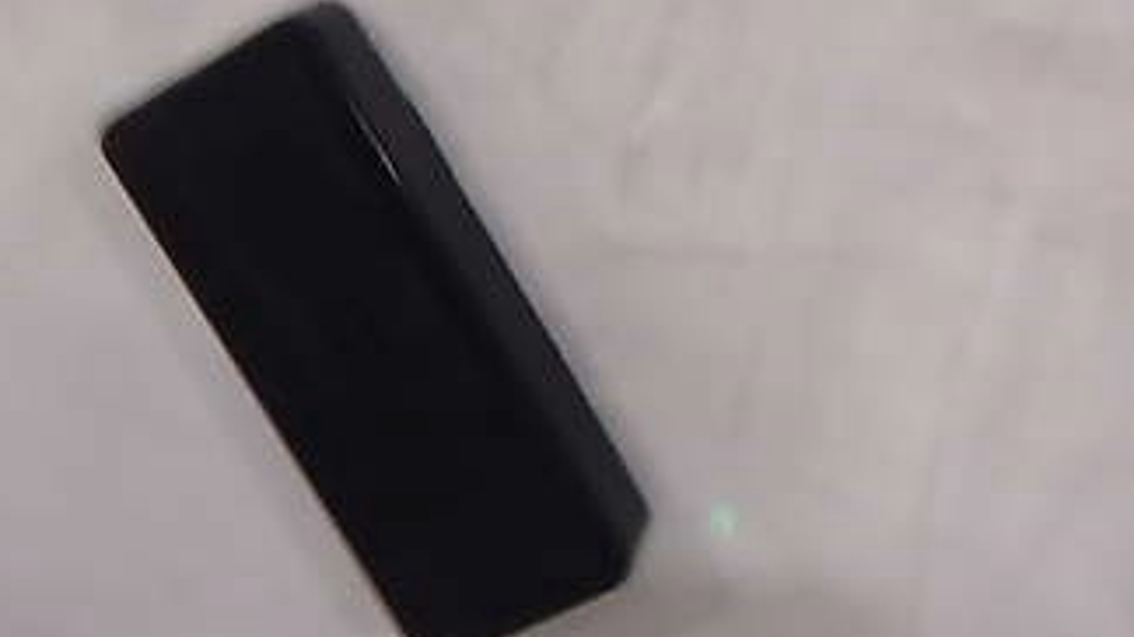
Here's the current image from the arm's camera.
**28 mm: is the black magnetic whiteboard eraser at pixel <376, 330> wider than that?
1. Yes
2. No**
1

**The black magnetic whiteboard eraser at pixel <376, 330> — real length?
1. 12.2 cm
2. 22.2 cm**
1

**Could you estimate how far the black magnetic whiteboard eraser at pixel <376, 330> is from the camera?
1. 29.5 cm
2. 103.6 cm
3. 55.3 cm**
1

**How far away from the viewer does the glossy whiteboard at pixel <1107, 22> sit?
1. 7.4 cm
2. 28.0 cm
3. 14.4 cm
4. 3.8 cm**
2

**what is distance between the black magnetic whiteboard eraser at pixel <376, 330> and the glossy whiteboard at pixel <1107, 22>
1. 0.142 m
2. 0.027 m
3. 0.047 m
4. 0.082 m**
1

